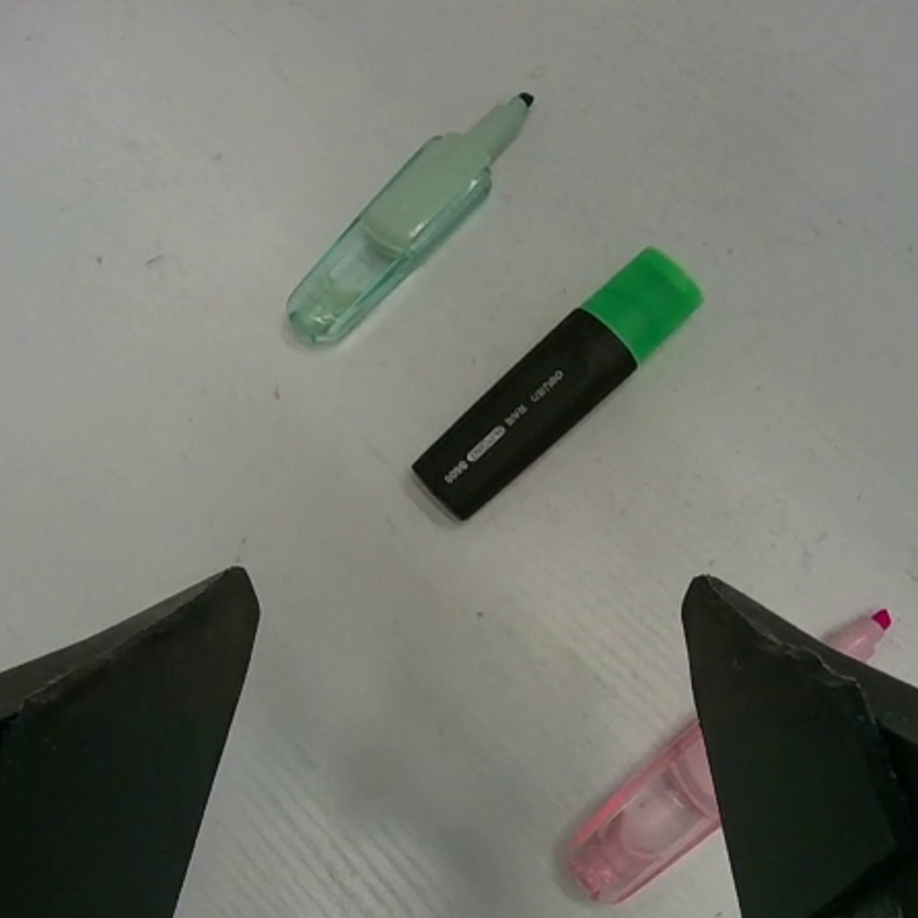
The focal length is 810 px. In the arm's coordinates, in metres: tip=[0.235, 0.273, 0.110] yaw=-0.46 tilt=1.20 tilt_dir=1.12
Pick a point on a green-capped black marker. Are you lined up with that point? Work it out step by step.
Green-capped black marker: pixel (589, 355)
Going straight down, the gripper lands at: (482, 660)
Offset right in the picture ≈ 0.032 m
Offset up in the picture ≈ 0.089 m
Picture right, in the arm's axes = (cos(yaw), sin(yaw)) = (cos(-0.46), sin(-0.46)) = (0.896, -0.444)
Picture up, in the arm's axes = (-sin(yaw), cos(yaw)) = (0.444, 0.896)
Move = offset right × picture right + offset up × picture up = 0.032 × (0.896, -0.444) + 0.089 × (0.444, 0.896) = (0.068, 0.066) m
New position = tip + move = (0.235, 0.273) + (0.068, 0.066) = (0.303, 0.339) m
Distance to move = √(0.068² + 0.066²) = 0.095 m
Lined up (within 0.02 m)? 0.095 ≥ 0.02, so no
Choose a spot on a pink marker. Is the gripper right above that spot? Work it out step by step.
Pink marker: pixel (661, 811)
Going straight down, the gripper lands at: (482, 660)
Offset right in the picture ≈ 0.049 m
Offset up in the picture ≈ -0.041 m
Picture right, in the arm's axes = (cos(yaw), sin(yaw)) = (cos(-0.46), sin(-0.46)) = (0.896, -0.444)
Picture up, in the arm's axes = (-sin(yaw), cos(yaw)) = (0.444, 0.896)
Move = offset right × picture right + offset up × picture up = 0.049 × (0.896, -0.444) + (-0.041) × (0.444, 0.896) = (0.026, -0.058) m
New position = tip + move = (0.235, 0.273) + (0.026, -0.058) = (0.261, 0.215) m
Distance to move = √(0.026² + (-0.058)²) = 0.064 m
Lined up (within 0.02 m)? 0.064 ≥ 0.02, so no
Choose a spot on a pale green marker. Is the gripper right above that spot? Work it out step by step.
Pale green marker: pixel (443, 184)
Going straight down, the gripper lands at: (482, 660)
Offset right in the picture ≈ -0.015 m
Offset up in the picture ≈ 0.152 m
Picture right, in the arm's axes = (cos(yaw), sin(yaw)) = (cos(-0.46), sin(-0.46)) = (0.896, -0.444)
Picture up, in the arm's axes = (-sin(yaw), cos(yaw)) = (0.444, 0.896)
Move = offset right × picture right + offset up × picture up = -0.015 × (0.896, -0.444) + 0.152 × (0.444, 0.896) = (0.054, 0.143) m
New position = tip + move = (0.235, 0.273) + (0.054, 0.143) = (0.289, 0.416) m
Distance to move = √(0.054² + 0.143²) = 0.153 m
Lined up (within 0.02 m)? 0.153 ≥ 0.02, so no
